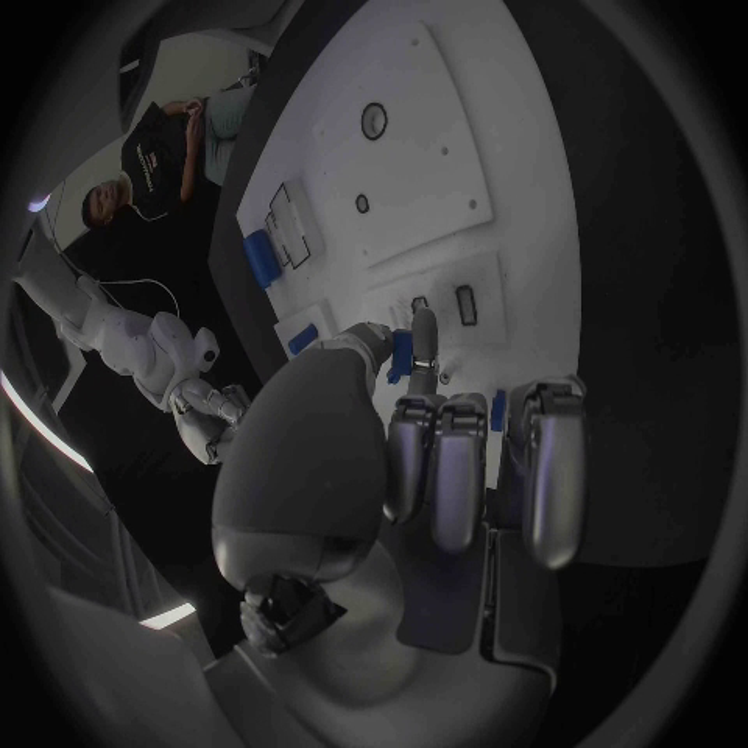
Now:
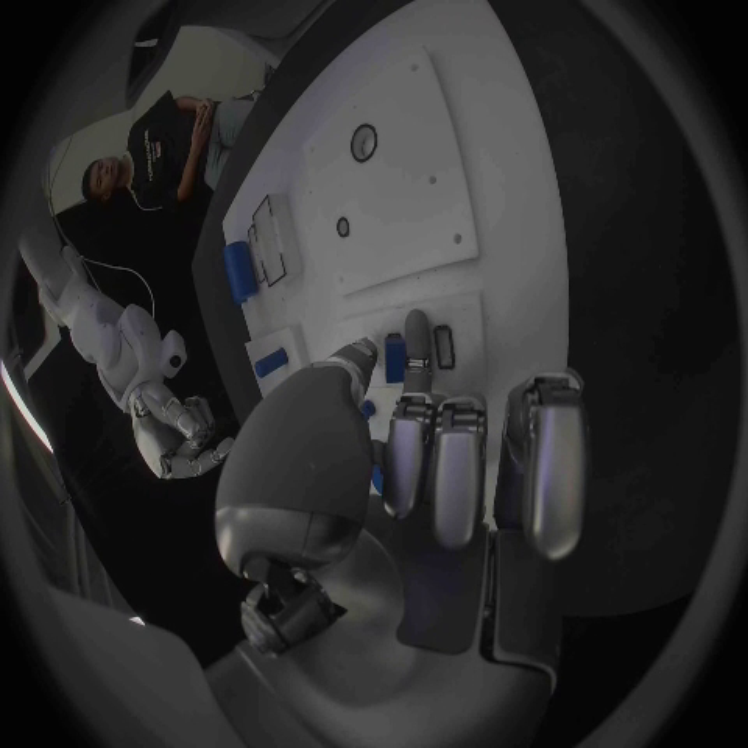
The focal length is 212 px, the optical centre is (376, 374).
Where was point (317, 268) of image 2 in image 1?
[339, 245]
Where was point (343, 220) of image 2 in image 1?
[362, 197]
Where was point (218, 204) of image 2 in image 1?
[229, 198]
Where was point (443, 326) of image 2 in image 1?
[464, 286]
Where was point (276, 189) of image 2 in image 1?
[289, 175]
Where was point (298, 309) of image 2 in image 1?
[324, 285]
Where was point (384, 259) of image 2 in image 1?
[404, 230]
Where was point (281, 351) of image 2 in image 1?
[311, 327]
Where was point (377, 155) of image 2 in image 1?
[389, 131]
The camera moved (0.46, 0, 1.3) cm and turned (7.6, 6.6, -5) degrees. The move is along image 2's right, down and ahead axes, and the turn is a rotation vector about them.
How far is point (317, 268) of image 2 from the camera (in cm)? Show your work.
Same point in image 1: (339, 245)
Lens distortion: too large to triangulate
Depth by eye ≈ 18.0 cm
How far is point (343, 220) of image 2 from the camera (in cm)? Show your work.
Same point in image 1: (362, 197)
Lens distortion: too large to triangulate
Depth by eye ≈ 13.9 cm
